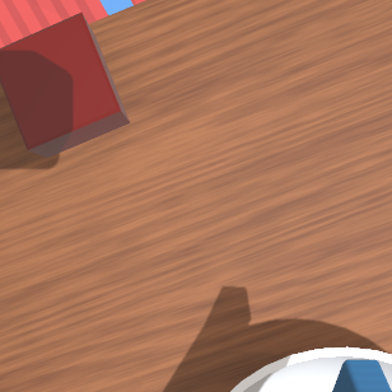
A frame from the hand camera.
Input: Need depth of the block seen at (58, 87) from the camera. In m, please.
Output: 0.172 m.
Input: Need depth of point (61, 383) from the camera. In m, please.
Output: 0.197 m.
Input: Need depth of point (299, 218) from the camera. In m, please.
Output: 0.199 m.
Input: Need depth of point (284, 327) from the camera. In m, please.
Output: 0.198 m.
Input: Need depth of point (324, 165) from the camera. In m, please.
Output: 0.200 m.
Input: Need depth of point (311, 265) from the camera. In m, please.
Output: 0.199 m.
